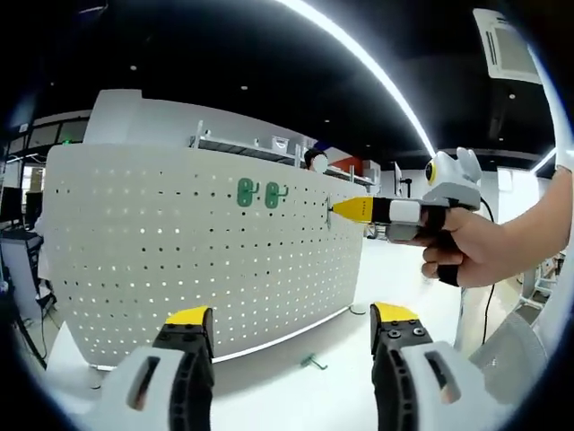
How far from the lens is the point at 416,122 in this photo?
233.3cm

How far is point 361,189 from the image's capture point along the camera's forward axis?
0.506m

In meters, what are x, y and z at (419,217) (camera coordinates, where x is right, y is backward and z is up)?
(0.124, -0.152, 0.002)

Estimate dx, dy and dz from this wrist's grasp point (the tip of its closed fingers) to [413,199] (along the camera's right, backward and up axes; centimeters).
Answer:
(12.4, -3.3, 7.0)

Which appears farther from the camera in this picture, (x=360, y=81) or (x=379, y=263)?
(x=360, y=81)

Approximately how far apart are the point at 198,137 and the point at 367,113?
275.1 centimetres

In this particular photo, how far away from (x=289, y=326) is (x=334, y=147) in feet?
14.639

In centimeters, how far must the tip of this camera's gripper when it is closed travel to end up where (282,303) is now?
26.3

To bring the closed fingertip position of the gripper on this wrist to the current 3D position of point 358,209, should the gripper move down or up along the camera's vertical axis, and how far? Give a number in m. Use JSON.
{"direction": "up", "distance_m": 0.061}

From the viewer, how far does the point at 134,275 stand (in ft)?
0.618

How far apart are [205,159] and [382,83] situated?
2.397 meters

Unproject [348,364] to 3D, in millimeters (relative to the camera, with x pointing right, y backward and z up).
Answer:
(117, -286, -288)

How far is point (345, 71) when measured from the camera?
183.2 centimetres

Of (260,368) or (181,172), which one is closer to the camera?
(181,172)

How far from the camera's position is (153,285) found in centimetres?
20.7

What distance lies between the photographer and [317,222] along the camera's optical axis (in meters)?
0.398

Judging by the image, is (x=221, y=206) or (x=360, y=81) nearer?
(x=221, y=206)

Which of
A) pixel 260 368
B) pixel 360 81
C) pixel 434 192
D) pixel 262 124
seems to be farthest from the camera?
pixel 262 124

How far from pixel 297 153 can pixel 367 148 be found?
2452mm

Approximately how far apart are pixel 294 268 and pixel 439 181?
296 mm

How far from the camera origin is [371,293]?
0.636 metres

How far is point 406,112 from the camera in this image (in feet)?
6.969

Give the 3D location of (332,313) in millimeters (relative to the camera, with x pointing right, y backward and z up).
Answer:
(118, -479, -264)

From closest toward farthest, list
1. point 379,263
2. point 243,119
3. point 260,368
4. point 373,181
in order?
1. point 260,368
2. point 379,263
3. point 243,119
4. point 373,181

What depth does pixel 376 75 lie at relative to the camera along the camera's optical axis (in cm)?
152.2

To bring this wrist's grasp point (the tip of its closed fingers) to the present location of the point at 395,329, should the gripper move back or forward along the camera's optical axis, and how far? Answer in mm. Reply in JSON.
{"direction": "back", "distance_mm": 51}

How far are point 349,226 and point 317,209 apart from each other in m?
0.134
